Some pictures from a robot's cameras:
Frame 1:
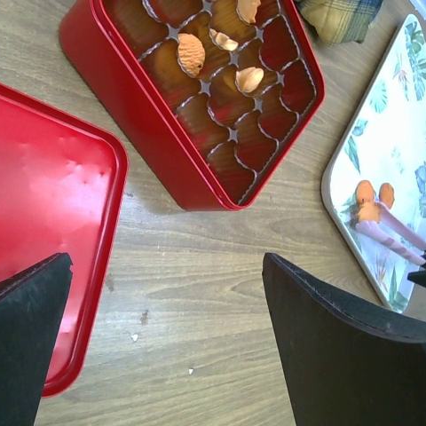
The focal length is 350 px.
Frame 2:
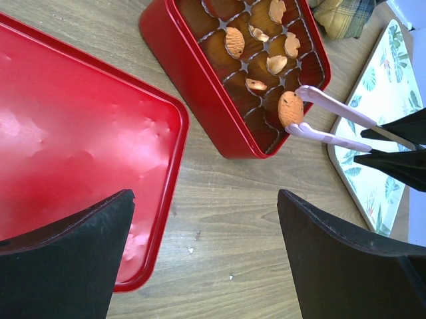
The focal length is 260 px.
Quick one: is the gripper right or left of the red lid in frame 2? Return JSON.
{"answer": "right"}
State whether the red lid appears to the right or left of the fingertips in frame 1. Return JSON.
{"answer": "left"}
